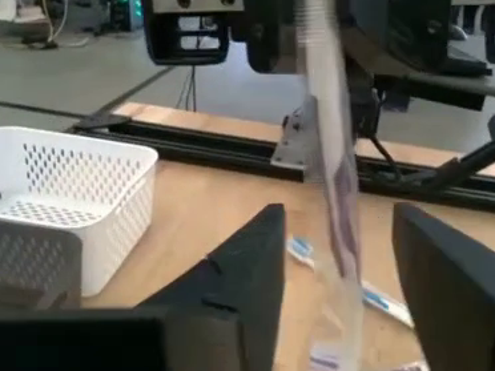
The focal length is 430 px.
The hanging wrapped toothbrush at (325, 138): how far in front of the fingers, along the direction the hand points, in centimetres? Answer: Roughly 1.3 cm.
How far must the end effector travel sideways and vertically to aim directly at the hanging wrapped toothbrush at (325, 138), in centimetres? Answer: Move 0.2 cm to the left and 1.7 cm up.
